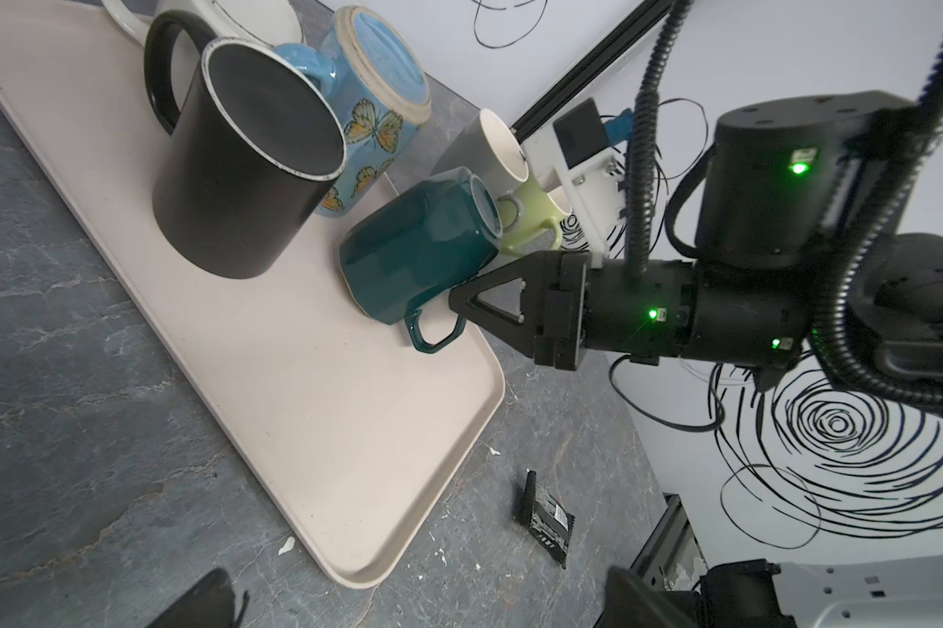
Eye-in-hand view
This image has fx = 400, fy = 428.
### Numbering the items starting from the image's left edge, which gets number 1, the matte black cylindrical mug near (238, 183) or the glazed blue mug near (380, 111)?
the matte black cylindrical mug

### If this image were displayed mirrored, would the part of the beige tray near (288, 398) show up on the left or right half?
right

### Suppose the glazed blue mug near (380, 111) was accidentally set down in the matte black cylindrical mug near (238, 183)'s spot. To return it, should it go right or left in this view?
right

### With y pointing up, when moving the mouse from the glazed blue mug near (380, 111) to the teal mug near (417, 245), is the vertical offset positive or negative?
negative

